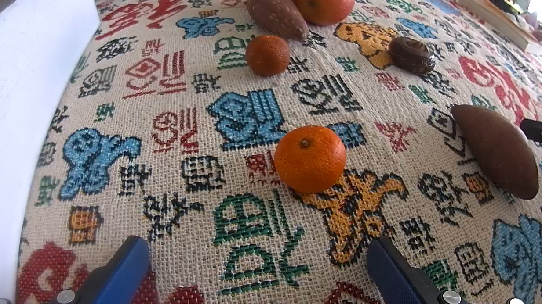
the move from the bright mandarin near (310, 159) to the brown taro near (411, 54) in camera left/right, up/down, forward/back? Roughly is fine. -> right by 4 in / up by 3 in / forward by 3 in
Is the 0.57 in opening of the gripper wide enough for the bright mandarin? Yes or no? -> no
